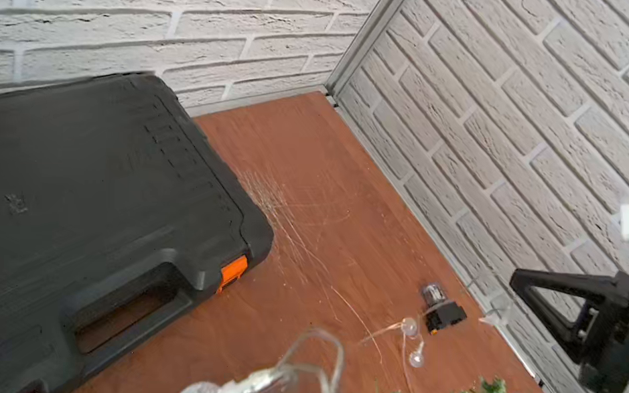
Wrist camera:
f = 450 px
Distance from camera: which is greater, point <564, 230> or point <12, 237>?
point <564, 230>
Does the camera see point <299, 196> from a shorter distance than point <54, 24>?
No
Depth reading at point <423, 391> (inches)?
25.1
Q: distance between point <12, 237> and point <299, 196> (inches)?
15.3
